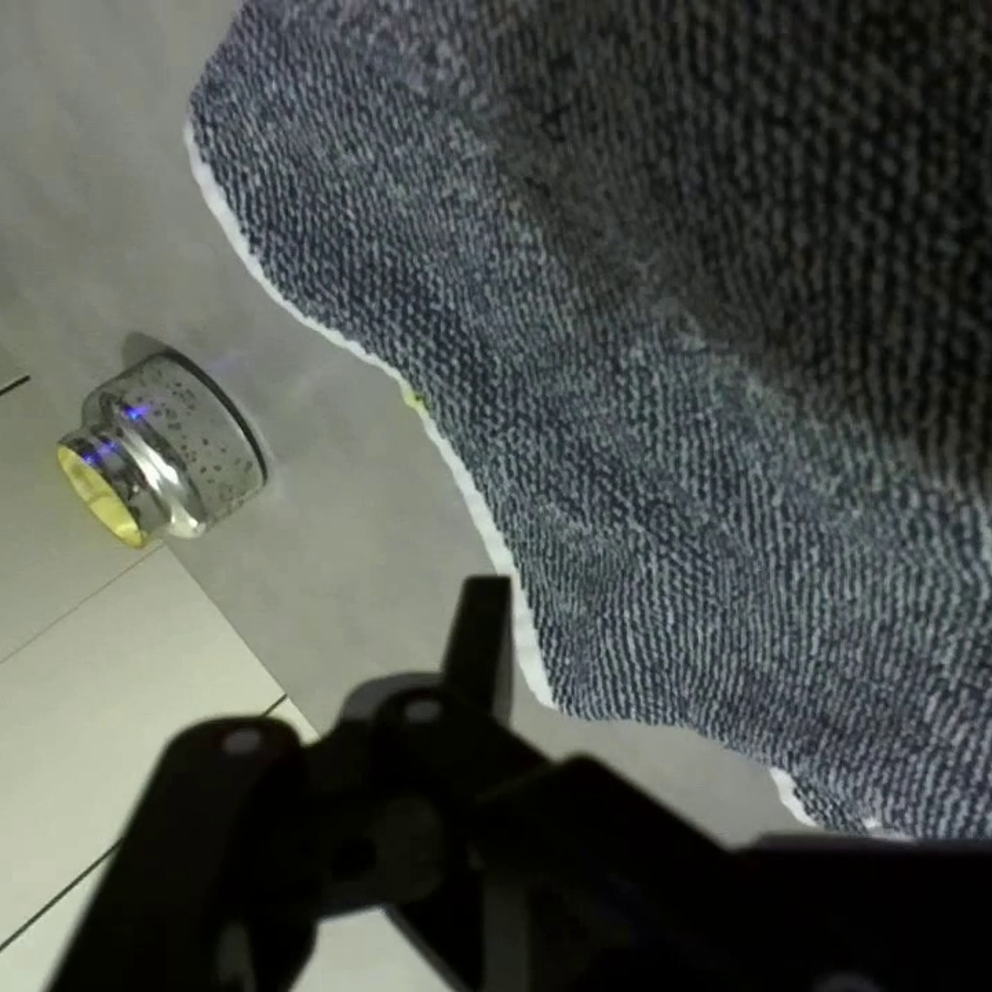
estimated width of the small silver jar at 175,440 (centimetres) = 8
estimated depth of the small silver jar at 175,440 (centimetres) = 45
